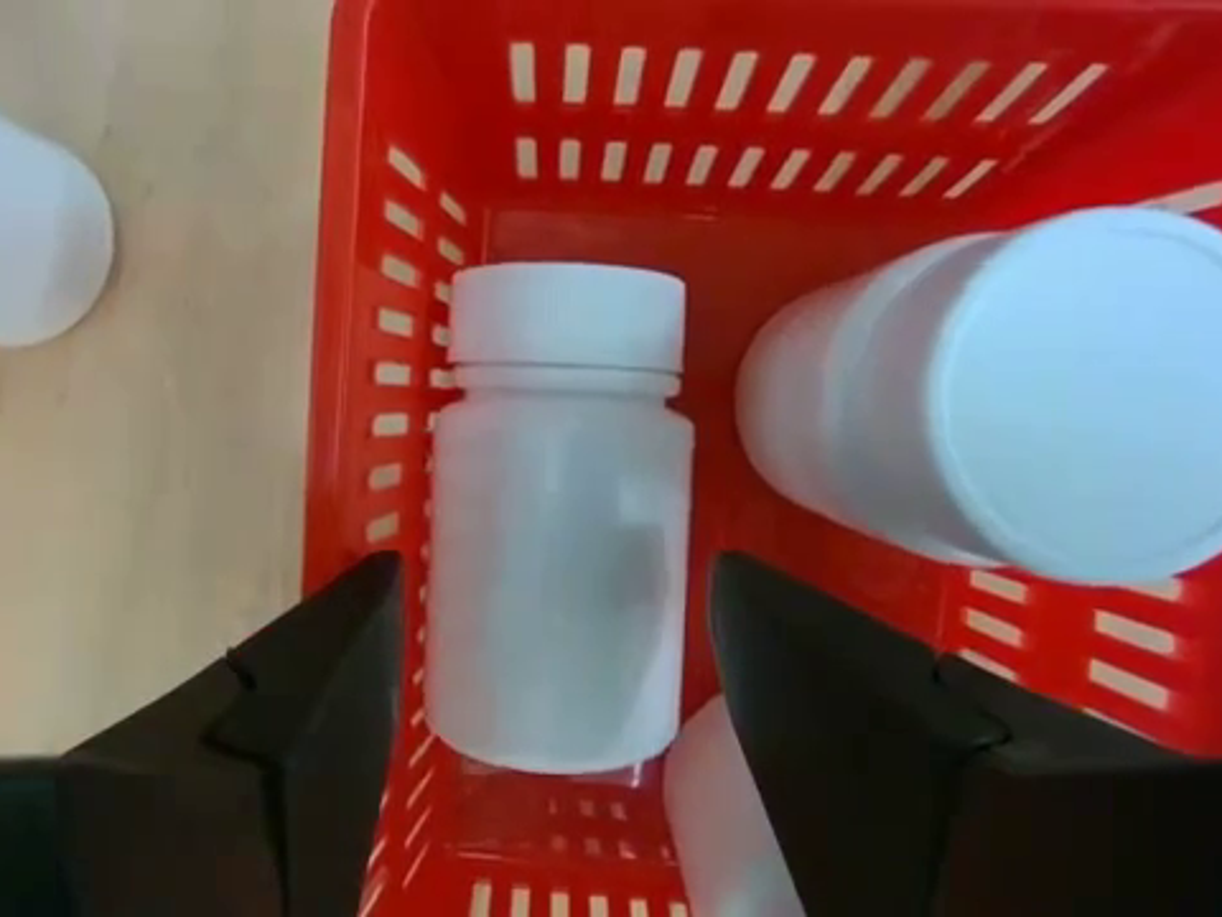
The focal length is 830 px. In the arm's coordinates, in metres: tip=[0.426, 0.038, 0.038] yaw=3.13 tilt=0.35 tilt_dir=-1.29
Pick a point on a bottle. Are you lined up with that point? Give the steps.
Bottle: pixel (561, 441)
Spot straight below the gripper: (577, 585)
Gap right in the picture ≈ -0.003 m
Gap up in the picture ≈ 0.020 m
Picture right, in the arm's axes = (cos(yaw), sin(yaw)) = (cos(3.13), sin(3.13)) = (-1.000, 0.012)
Picture up, in the arm's axes = (-sin(yaw), cos(yaw)) = (-0.012, -1.000)
Move = gap right × picture right + gap up × picture up = -0.003 × (-1.000, 0.012) + 0.020 × (-0.012, -1.000) = (0.003, -0.020) m
Target = tip + move = (0.426, 0.038) + (0.003, -0.020) = (0.429, 0.018) m
Distance to move = √(0.003² + (-0.020)²) = 0.02022 m
Lined up (within 0.02 m)? 0.02022 ≥ 0.02, so no
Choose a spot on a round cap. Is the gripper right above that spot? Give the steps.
Round cap: pixel (543, 314)
Spot straight below the gripper: (577, 585)
Gap right in the picture ≈ -0.005 m
Gap up in the picture ≈ 0.037 m
Picture right, in the arm's axes = (cos(yaw), sin(yaw)) = (cos(3.13), sin(3.13)) = (-1.000, 0.012)
Picture up, in the arm's axes = (-sin(yaw), cos(yaw)) = (-0.012, -1.000)
Move = gap right × picture right + gap up × picture up = -0.005 × (-1.000, 0.012) + 0.037 × (-0.012, -1.000) = (0.005, -0.037) m
Target = tip + move = (0.426, 0.038) + (0.005, -0.037) = (0.431, 0.001) m
Distance to move = √(0.005² + (-0.037)²) = 0.037 m
Lined up (within 0.02 m)? 0.037 ≥ 0.02, so no
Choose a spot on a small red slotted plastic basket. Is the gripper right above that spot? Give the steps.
Small red slotted plastic basket: pixel (742, 143)
Spot straight below the gripper: (577, 585)
Gap right in the picture ≈ 0.024 m
Gap up in the picture ≈ 0.065 m
Picture right, in the arm's axes = (cos(yaw), sin(yaw)) = (cos(3.13), sin(3.13)) = (-1.000, 0.012)
Picture up, in the arm's axes = (-sin(yaw), cos(yaw)) = (-0.012, -1.000)
Move = gap right × picture right + gap up × picture up = 0.024 × (-1.000, 0.012) + 0.065 × (-0.012, -1.000) = (-0.025, -0.065) m
Target = tip + move = (0.426, 0.038) + (-0.025, -0.065) = (0.401, -0.027) m
Distance to move = √((-0.025)² + (-0.065)²) = 0.070 m
Lined up (within 0.02 m)? 0.070 ≥ 0.02, so no
